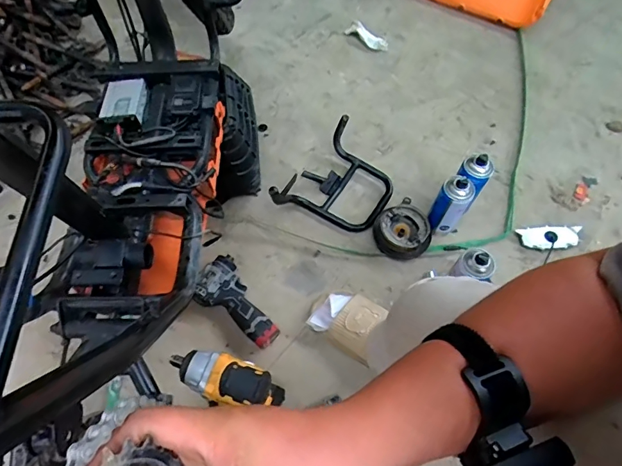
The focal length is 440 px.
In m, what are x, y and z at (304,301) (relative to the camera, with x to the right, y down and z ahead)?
(-0.012, 0.139, 0.891)

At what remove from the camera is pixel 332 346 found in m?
0.846

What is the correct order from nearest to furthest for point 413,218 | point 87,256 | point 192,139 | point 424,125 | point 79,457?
point 79,457
point 87,256
point 192,139
point 413,218
point 424,125

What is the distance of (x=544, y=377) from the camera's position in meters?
0.275

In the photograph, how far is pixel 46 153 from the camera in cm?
32.3

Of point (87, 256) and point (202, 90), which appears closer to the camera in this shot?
point (87, 256)

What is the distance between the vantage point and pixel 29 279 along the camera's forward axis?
28.5cm

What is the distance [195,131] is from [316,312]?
0.406m

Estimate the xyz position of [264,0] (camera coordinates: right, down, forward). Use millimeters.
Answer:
(-124, -621, 1169)

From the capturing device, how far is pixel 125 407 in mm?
223

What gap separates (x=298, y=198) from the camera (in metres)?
0.965

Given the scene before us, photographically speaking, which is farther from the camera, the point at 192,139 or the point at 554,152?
the point at 554,152

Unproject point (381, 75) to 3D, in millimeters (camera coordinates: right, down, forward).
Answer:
(173, -385, 1071)

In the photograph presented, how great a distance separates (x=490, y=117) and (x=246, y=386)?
82.1cm

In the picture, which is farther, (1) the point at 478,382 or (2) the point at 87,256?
(2) the point at 87,256

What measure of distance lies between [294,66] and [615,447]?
3.338 ft

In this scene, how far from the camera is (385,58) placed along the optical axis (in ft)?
3.551

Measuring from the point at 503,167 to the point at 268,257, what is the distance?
578 millimetres

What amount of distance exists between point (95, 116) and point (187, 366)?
0.450 m

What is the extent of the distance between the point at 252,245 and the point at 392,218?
11.98 inches

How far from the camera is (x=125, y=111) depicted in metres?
0.742

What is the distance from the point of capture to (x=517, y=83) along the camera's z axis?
1.000 metres

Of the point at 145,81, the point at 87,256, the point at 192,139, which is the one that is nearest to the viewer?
the point at 87,256
